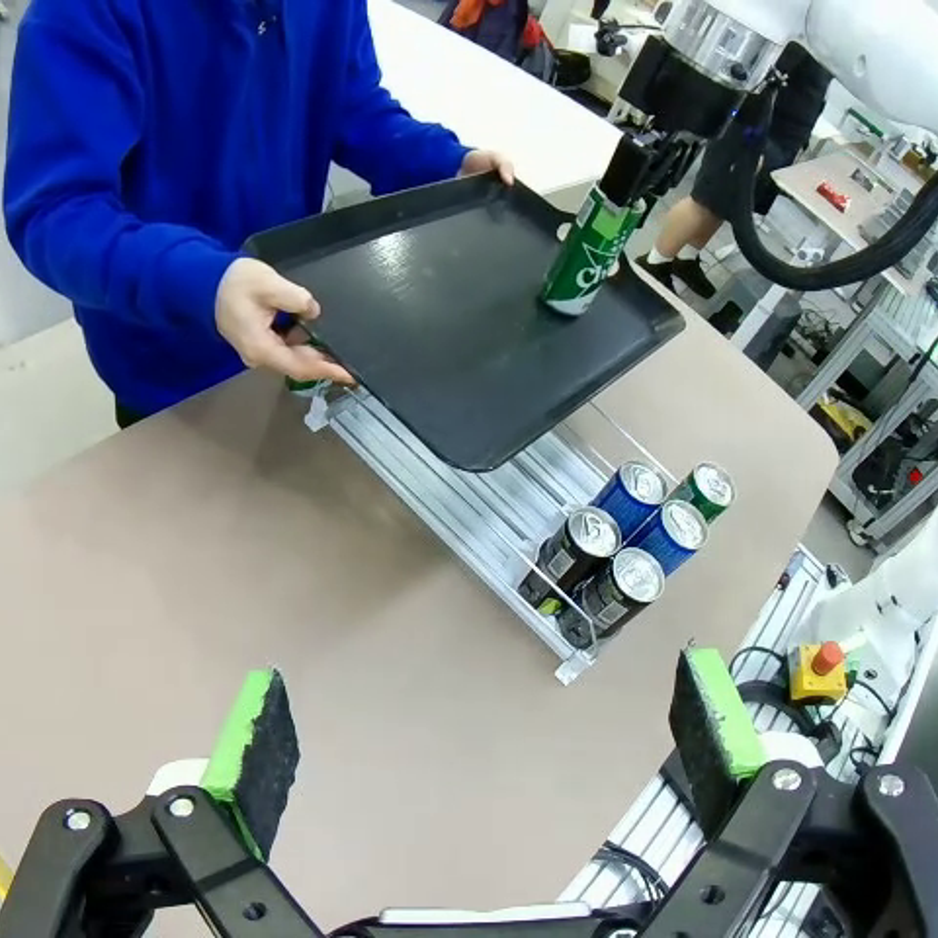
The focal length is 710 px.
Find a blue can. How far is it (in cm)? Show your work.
Pixel: (636, 489)
Edges: (612, 515), (655, 472)
Apparent span = sqrt((655 - 612)^2 + (515 - 472)^2) = 61 px
Real span: about 5.8 cm
Depth = focal length * real span / apparent span = 710 * 5.8 / 61 = 67.5 cm
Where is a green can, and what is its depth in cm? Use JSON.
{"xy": [710, 487], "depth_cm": 65.6}
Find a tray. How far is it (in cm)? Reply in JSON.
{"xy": [423, 278], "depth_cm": 64.9}
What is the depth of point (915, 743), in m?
0.822
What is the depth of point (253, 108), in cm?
67.9
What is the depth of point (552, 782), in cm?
58.8
